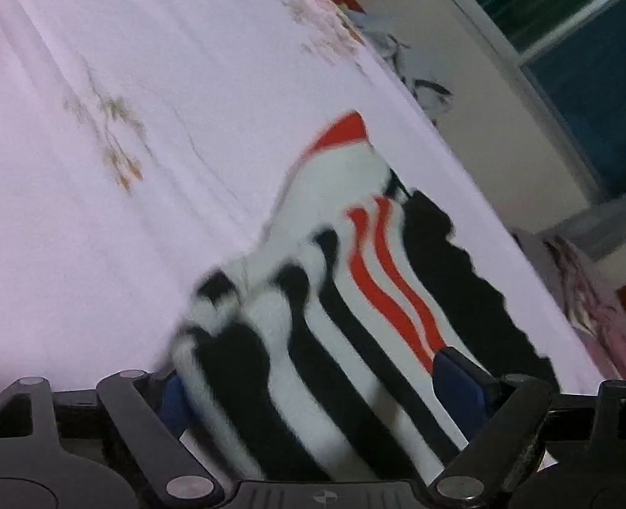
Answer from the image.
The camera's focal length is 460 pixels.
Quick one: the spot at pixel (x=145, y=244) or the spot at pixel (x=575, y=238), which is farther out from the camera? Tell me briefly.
The spot at pixel (x=575, y=238) is farther.

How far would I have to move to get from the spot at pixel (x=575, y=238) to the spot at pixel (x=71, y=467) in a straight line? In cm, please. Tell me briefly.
Looks like 214.9 centimetres.

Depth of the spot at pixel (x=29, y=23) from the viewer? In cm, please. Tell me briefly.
It's about 14.4 centimetres away.

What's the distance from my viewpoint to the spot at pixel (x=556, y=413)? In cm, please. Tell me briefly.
The depth is 8.2 centimetres.

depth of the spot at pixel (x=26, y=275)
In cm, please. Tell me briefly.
Looks like 10.5 centimetres.

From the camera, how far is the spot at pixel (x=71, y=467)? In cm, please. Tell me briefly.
The camera is 6.1 centimetres from the spot at pixel (x=71, y=467).

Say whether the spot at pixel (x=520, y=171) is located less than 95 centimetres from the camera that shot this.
No

